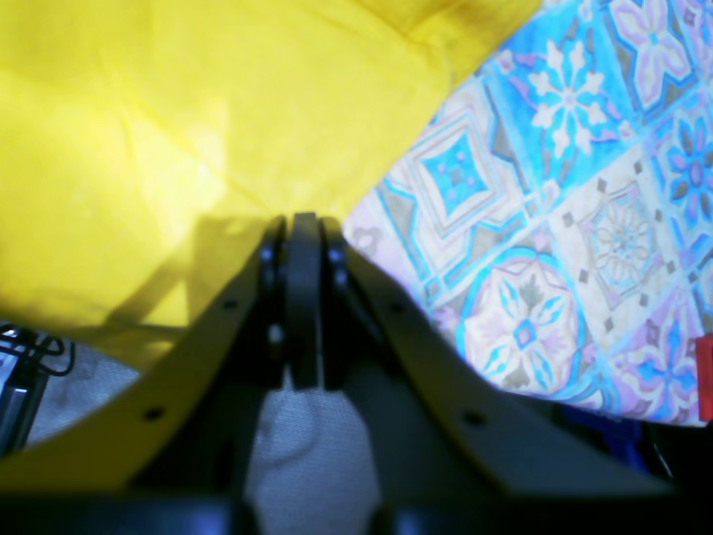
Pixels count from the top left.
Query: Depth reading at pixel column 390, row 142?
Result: around 17.9 cm
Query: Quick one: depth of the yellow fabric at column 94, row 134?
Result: around 12.7 cm
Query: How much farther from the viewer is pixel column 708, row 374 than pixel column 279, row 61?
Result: around 13.0 cm
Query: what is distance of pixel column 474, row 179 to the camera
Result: around 20.6 cm
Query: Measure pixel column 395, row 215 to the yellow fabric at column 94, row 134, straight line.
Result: around 12.1 cm
